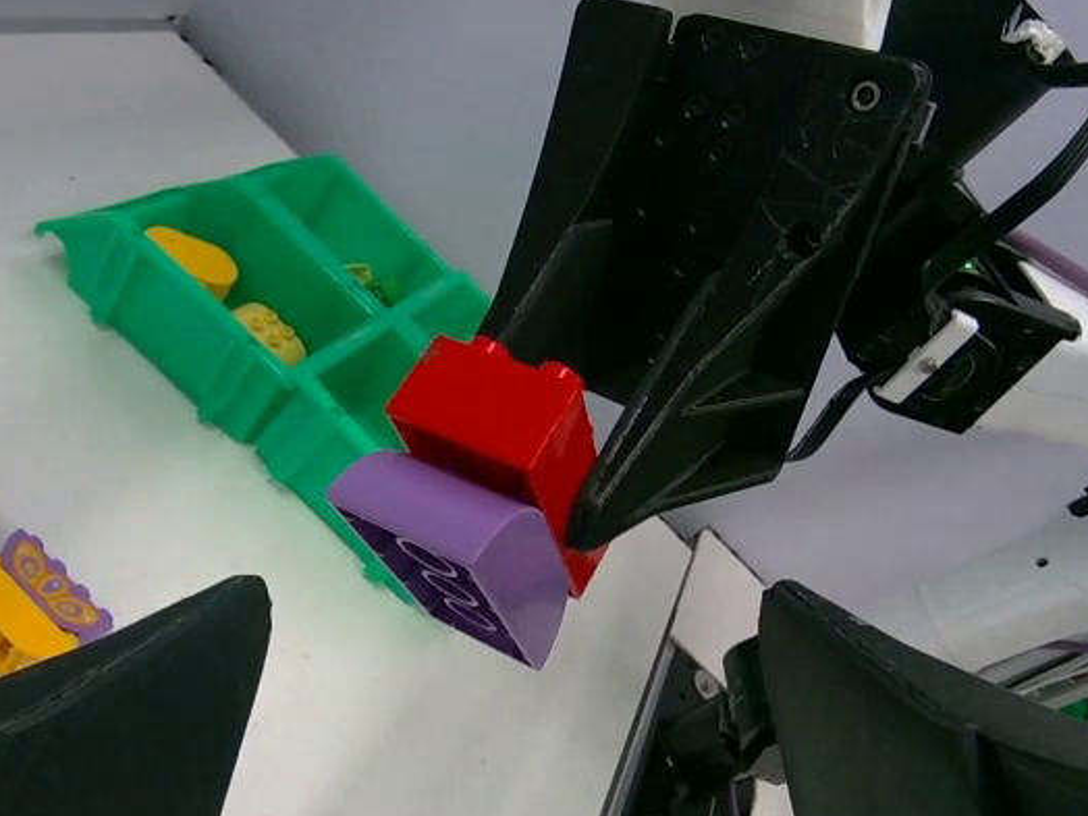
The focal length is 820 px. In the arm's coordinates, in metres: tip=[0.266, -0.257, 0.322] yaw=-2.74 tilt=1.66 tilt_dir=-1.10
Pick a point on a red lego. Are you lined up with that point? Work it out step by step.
Red lego: at (501, 422)
Where the gripper would land, going straight down: (508, 594)
Error right in the image: about -0.020 m
Error up in the image: about 0.013 m
Image right, in the arm's axes = (cos(yaw), sin(yaw)) = (cos(-2.74), sin(-2.74)) = (-0.920, -0.391)
Image up, in the arm's axes = (-sin(yaw), cos(yaw)) = (0.391, -0.920)
Move = error right * image right + error up * image up = -0.020 * (-0.920, -0.391) + 0.013 * (0.391, -0.920) = (0.023, -0.004) m
Goal = tip + move = (0.266, -0.257) + (0.023, -0.004) = (0.289, -0.261) m
Distance to move = sqrt(0.023^2 + (-0.004)^2) = 0.023 m
Lined up (within 0.02 m)? 0.023 >= 0.02, so no
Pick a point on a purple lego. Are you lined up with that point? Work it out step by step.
Purple lego: at (474, 553)
Where the gripper would land, going straight down: (508, 594)
Error right in the image: about -0.017 m
Error up in the image: about -0.008 m (measured parallel to the ground, though from here the point appears above the landing spot)
Image right, in the arm's axes = (cos(yaw), sin(yaw)) = (cos(-2.74), sin(-2.74)) = (-0.920, -0.391)
Image up, in the arm's axes = (-sin(yaw), cos(yaw)) = (0.391, -0.920)
Move = error right * image right + error up * image up = -0.017 * (-0.920, -0.391) + (-0.008) * (0.391, -0.920) = (0.013, 0.014) m
Goal = tip + move = (0.266, -0.257) + (0.013, 0.014) = (0.279, -0.243) m
Distance to move = sqrt(0.013^2 + 0.014^2) = 0.019 m
Lined up (within 0.02 m)? 0.019 < 0.02, so yes
